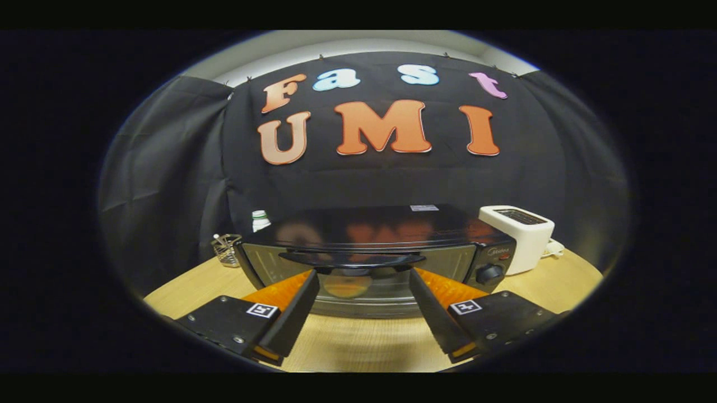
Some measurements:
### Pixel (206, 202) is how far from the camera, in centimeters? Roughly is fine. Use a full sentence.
From where the picture was taken, pixel (206, 202) is about 73cm away.

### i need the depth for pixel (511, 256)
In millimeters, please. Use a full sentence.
Seen from the camera, pixel (511, 256) lies at a depth of 187mm.

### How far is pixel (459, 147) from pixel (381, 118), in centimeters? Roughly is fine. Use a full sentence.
distance from pixel (459, 147) to pixel (381, 118) is roughly 32cm

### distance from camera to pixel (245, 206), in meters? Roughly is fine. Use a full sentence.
Pixel (245, 206) lies at roughly 0.86m from the camera.

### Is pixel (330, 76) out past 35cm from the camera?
Yes

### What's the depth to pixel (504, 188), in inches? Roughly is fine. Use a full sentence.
From the lens, pixel (504, 188) is about 24in away.

